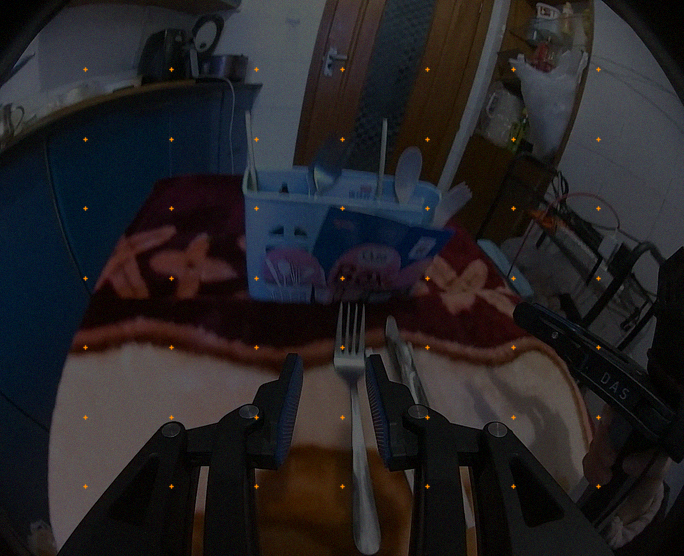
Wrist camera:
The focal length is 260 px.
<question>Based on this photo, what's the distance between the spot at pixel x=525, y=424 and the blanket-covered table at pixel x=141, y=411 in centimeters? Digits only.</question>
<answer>33.5</answer>
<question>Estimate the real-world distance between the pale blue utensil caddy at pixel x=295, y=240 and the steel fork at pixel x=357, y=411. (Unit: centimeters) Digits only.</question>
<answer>13.8</answer>
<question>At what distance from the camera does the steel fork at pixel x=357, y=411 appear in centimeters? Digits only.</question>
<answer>18.3</answer>
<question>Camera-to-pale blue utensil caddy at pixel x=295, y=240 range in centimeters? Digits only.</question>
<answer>19.9</answer>
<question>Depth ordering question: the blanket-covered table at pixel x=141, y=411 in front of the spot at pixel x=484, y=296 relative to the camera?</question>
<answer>Yes</answer>
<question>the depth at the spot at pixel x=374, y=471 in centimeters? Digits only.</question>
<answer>15.1</answer>
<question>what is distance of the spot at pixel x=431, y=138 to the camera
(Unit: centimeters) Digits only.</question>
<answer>123.2</answer>
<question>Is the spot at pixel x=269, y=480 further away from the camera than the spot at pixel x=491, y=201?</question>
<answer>No</answer>
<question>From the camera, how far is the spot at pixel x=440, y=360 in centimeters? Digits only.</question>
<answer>23.0</answer>
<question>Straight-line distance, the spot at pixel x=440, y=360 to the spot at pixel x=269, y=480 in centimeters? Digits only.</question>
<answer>17.9</answer>
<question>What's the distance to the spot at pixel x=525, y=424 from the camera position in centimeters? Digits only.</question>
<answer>18.6</answer>
